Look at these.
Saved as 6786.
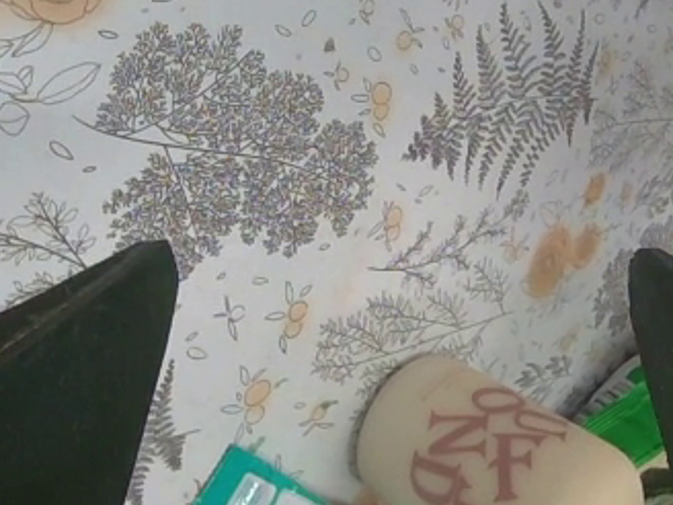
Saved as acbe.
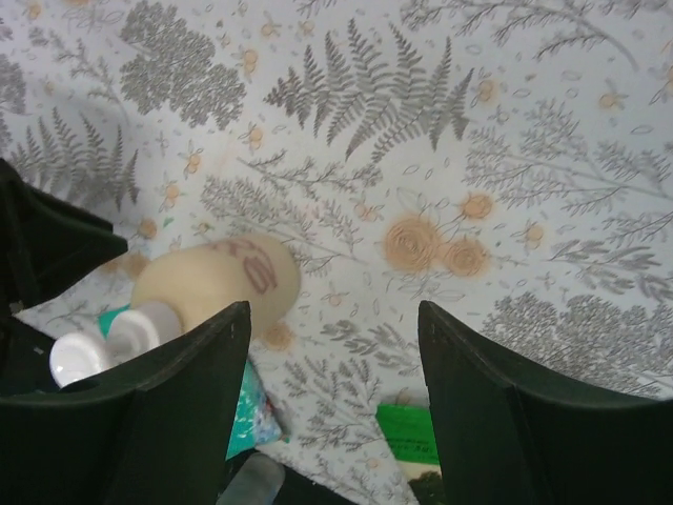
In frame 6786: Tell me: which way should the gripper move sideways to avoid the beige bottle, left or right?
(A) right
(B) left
B

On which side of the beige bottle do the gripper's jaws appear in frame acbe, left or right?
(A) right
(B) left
A

